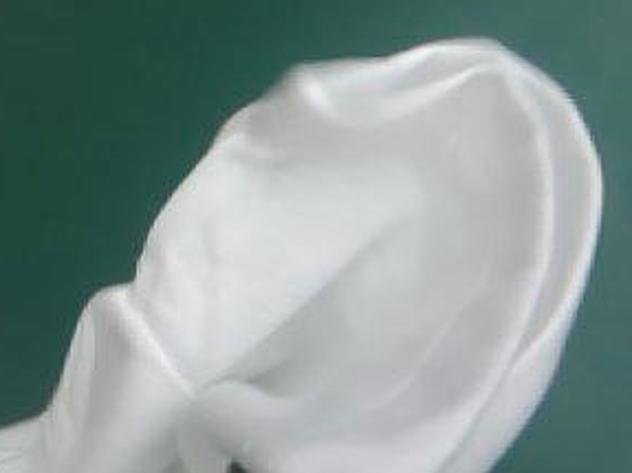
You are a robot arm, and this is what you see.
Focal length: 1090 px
Would you say the spot at pixel (113, 196) sits under 5.7 in away from the camera? Answer yes or no.
No
The spot at pixel (56, 148): more than 7 in from the lens or not? Answer yes or no.
Yes
Distance of the spot at pixel (569, 410) from the lens?
About 11.8 in
is the camera less than 9 in away from the spot at pixel (84, 150)
Answer yes or no.
No
